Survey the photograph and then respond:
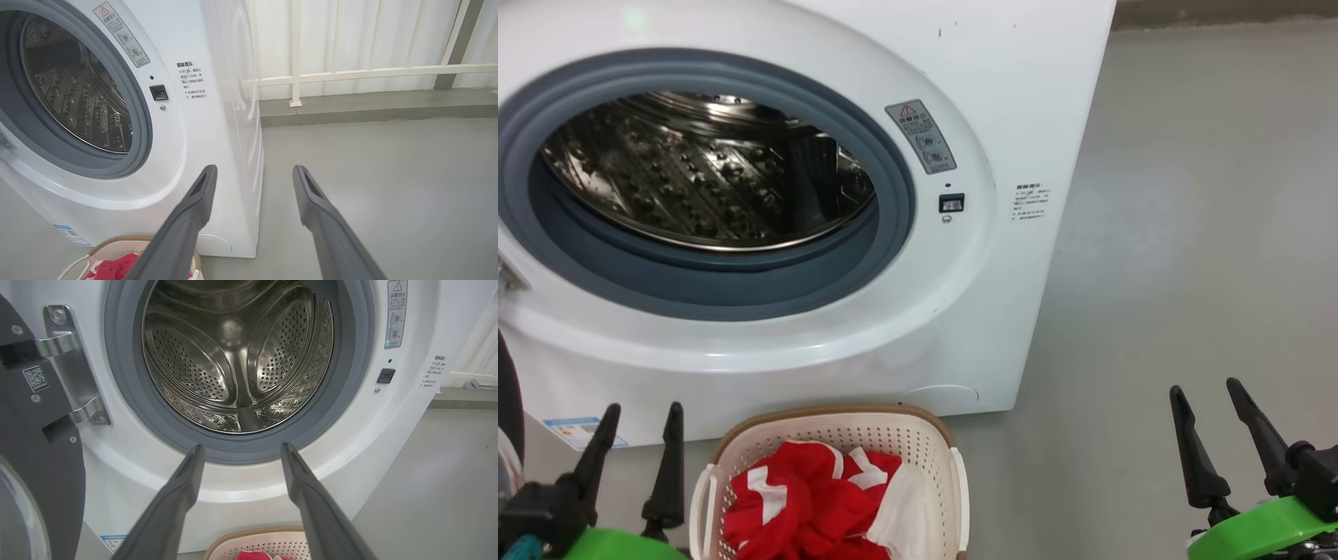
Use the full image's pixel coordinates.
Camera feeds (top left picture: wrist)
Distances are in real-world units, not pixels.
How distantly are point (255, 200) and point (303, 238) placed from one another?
189 millimetres

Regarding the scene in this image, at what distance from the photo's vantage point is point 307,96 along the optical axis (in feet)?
4.102

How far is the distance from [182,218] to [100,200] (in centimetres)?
52.9

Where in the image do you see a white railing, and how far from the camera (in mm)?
(349, 72), 1044 mm

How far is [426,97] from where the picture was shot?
1055 mm

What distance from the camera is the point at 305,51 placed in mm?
1067

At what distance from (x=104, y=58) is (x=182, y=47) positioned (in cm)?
12.9

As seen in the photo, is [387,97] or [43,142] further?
[387,97]

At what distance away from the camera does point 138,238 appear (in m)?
0.465

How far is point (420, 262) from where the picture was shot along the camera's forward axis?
44.3 centimetres

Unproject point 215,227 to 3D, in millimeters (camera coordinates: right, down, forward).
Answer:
(-74, 207, 431)

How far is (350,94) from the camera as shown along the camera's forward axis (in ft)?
3.991

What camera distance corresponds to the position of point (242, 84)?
41.9cm

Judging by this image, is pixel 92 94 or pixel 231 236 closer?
pixel 231 236

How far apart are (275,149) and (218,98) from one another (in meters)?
0.702

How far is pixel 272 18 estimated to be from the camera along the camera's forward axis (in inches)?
39.99

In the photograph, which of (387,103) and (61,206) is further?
(387,103)

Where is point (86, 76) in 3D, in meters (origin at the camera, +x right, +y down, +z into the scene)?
(-0.525, -0.200, 0.598)
